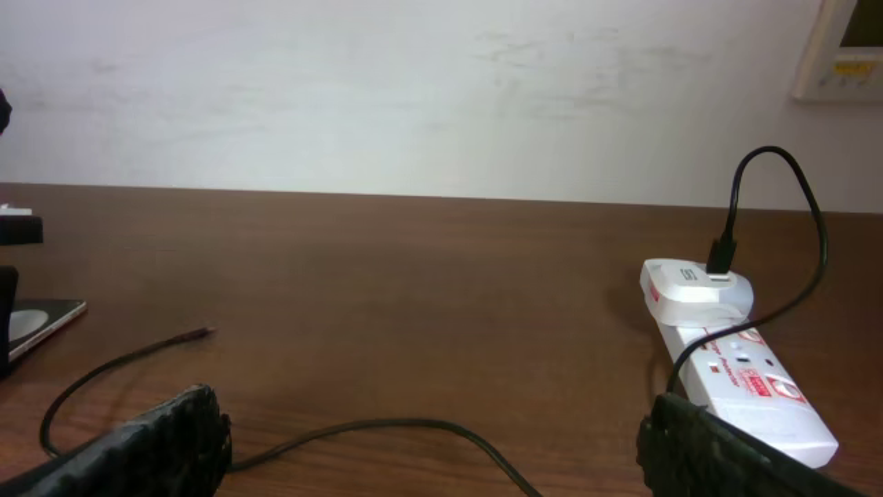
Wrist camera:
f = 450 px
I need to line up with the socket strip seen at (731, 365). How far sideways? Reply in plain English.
In the left-right direction, the socket strip seen at (731, 365) is displaced from the claw by 20.0 centimetres right.
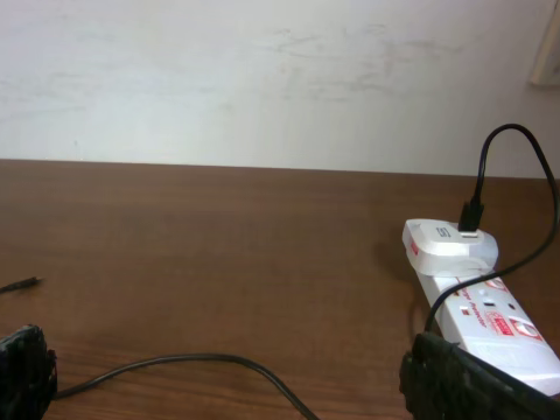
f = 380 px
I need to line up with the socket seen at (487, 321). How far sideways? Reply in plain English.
In the left-right direction, the socket seen at (487, 321) is displaced from the claw by 19.8 centimetres right.
